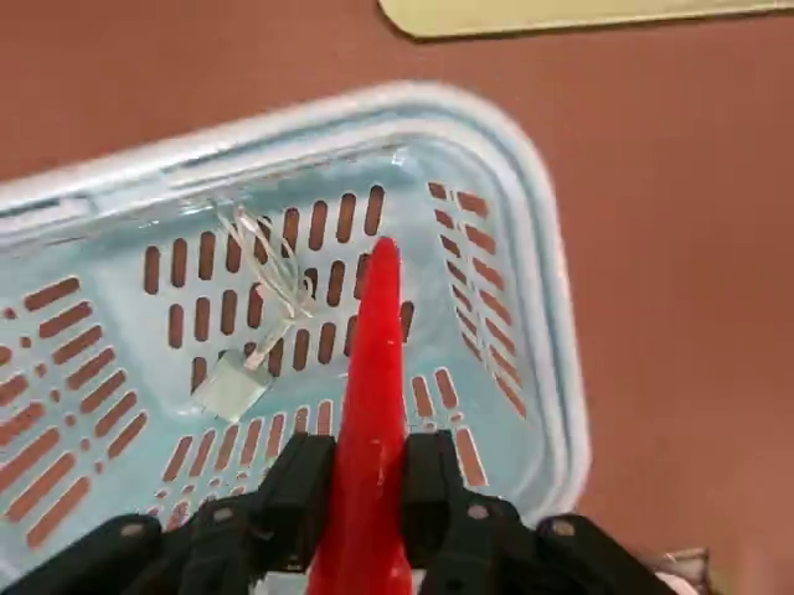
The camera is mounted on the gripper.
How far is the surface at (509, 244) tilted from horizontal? 76 degrees
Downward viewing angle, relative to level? 71 degrees
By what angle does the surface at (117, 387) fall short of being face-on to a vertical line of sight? 82 degrees
